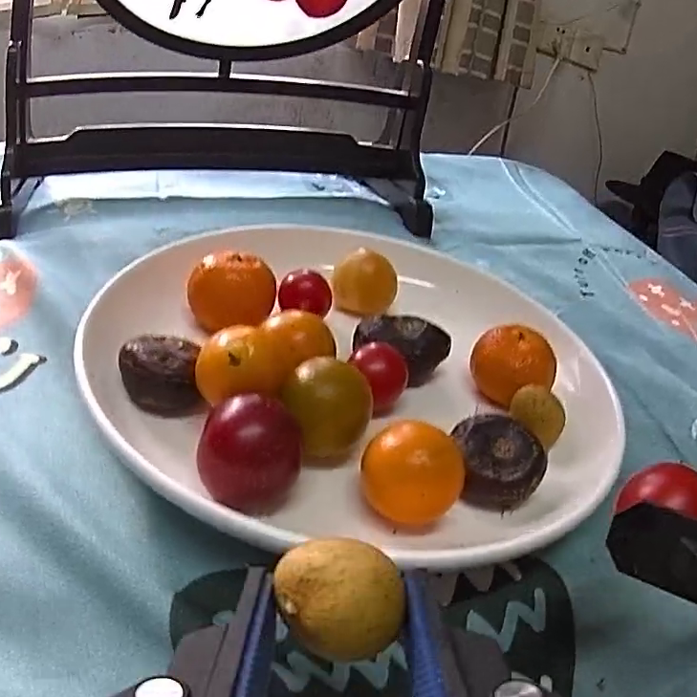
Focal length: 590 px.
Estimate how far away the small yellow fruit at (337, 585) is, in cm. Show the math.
Actual size ≈ 2.5 cm
Edges: (331, 539), (349, 663)
Size in the image = sqrt((349 - 331)^2 + (663 - 539)^2) = 125 px
Distance = focal length * actual size / size in the image = 590 * 2.5 / 125 = 11.8 cm
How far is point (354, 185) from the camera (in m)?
0.57
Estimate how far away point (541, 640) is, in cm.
20.0
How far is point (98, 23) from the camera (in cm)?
79.4
